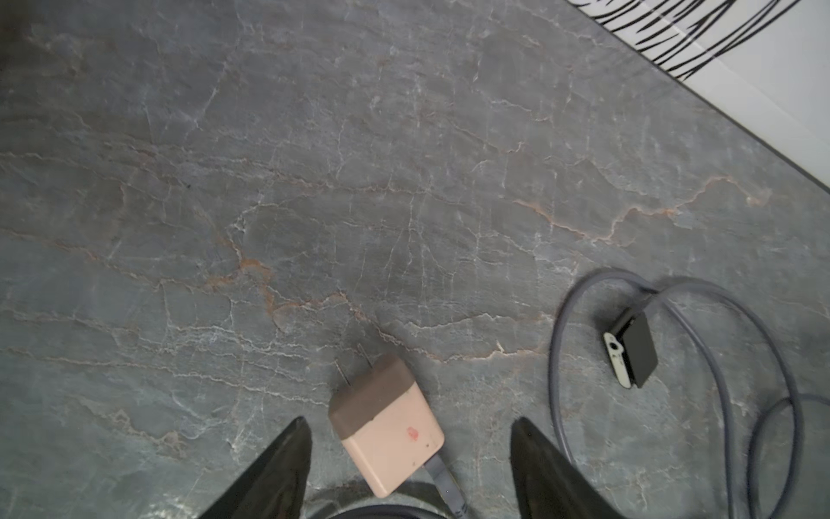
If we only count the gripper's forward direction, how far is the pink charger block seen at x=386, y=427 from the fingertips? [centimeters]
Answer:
I'd say 2.6 centimeters.
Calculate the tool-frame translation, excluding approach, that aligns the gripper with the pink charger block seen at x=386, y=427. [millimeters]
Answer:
Shift 12 millimeters to the left and 38 millimeters down.
